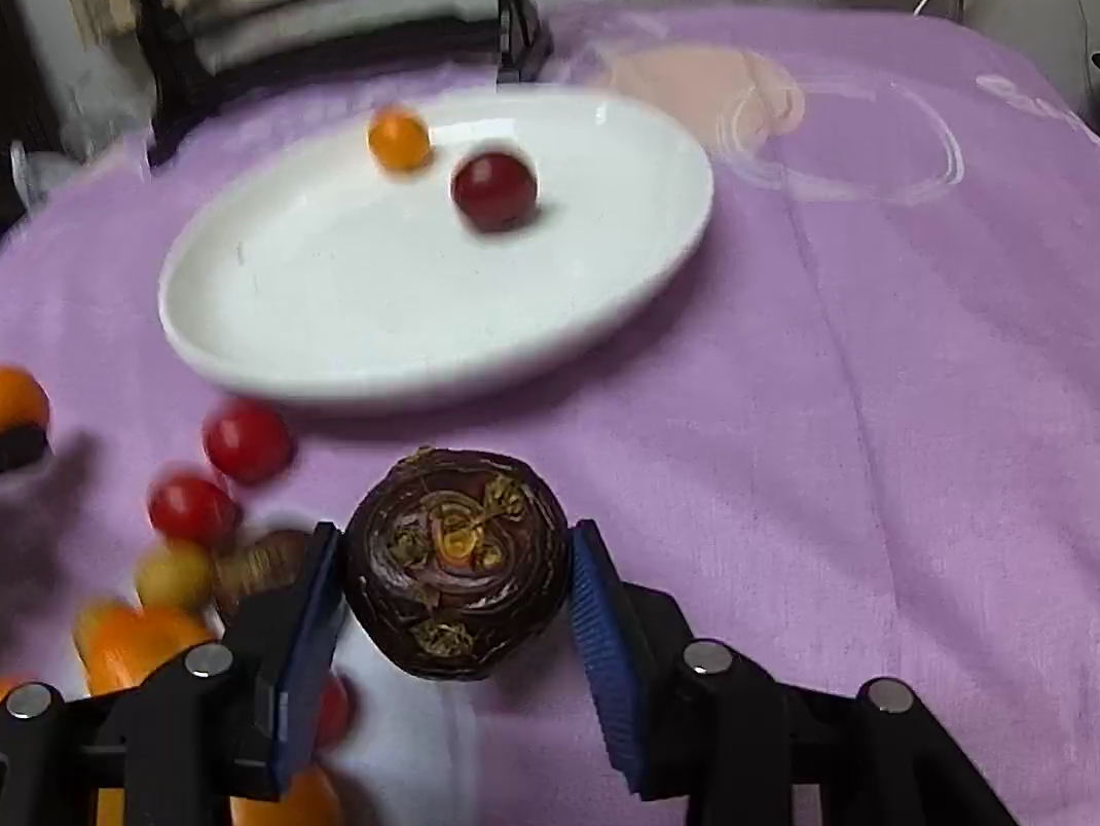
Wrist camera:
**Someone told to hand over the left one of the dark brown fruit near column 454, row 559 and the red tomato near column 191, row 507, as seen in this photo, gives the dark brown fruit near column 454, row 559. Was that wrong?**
Yes

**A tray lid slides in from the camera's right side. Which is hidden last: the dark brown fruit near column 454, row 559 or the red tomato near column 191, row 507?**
The red tomato

